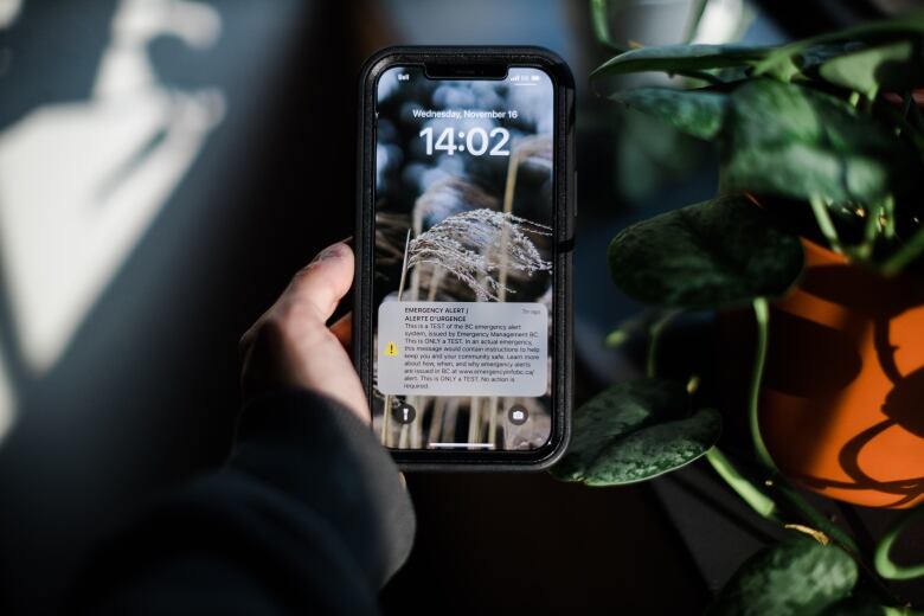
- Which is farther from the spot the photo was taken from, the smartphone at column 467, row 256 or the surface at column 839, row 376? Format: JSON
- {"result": "smartphone at column 467, row 256"}
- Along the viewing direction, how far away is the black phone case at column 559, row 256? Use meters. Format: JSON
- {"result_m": 0.379}
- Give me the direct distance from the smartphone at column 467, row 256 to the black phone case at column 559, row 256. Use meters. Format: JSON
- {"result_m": 0.034}
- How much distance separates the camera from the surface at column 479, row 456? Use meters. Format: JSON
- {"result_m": 0.385}
